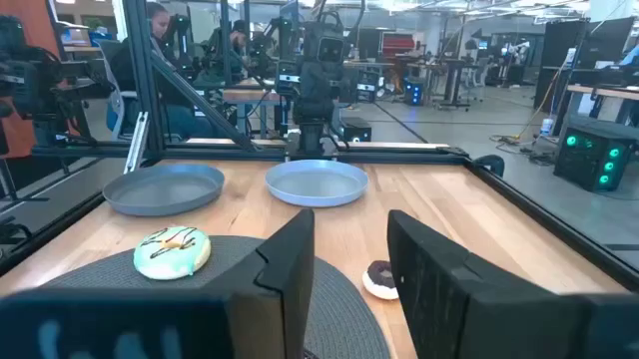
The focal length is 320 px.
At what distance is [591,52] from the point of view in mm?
3309

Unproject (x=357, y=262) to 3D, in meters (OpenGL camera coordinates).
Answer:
(0.046, -0.103, -0.397)

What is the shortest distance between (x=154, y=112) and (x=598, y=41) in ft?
13.995

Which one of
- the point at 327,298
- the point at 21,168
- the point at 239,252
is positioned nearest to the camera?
the point at 327,298

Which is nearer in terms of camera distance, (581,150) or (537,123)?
(581,150)

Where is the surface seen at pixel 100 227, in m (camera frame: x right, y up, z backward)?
(-0.311, -0.068, -0.450)

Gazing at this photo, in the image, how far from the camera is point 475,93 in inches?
176.27

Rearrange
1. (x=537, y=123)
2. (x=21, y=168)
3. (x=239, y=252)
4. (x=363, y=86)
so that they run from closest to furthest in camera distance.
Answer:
(x=239, y=252) < (x=363, y=86) < (x=21, y=168) < (x=537, y=123)

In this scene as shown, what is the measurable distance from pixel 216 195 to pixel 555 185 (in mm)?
3585

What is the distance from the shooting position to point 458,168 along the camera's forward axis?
2.428 feet

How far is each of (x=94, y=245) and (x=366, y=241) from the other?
0.355 meters

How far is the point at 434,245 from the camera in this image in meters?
0.079

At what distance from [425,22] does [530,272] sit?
457.2 centimetres

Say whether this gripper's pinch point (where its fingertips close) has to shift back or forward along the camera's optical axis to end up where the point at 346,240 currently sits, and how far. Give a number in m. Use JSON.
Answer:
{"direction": "forward", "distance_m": 0.333}

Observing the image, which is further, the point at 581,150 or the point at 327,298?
the point at 581,150

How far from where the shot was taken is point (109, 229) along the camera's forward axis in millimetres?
445

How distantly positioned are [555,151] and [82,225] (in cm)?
437.2

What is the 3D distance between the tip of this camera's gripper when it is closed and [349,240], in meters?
0.341

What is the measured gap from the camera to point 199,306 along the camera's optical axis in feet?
0.112

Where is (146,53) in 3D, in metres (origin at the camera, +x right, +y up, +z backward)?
(-0.374, 0.271, -0.685)

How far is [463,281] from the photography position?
0.205ft

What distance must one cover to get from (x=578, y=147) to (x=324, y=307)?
3.797 m

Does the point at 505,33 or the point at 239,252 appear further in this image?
the point at 505,33

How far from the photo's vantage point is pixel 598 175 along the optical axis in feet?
9.710

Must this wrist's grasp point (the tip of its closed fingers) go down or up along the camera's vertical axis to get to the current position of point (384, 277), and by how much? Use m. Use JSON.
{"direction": "down", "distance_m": 0.094}

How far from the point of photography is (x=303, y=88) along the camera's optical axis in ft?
1.860

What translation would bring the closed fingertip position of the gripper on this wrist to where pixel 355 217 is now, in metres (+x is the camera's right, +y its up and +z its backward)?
(0.045, -0.041, -0.394)
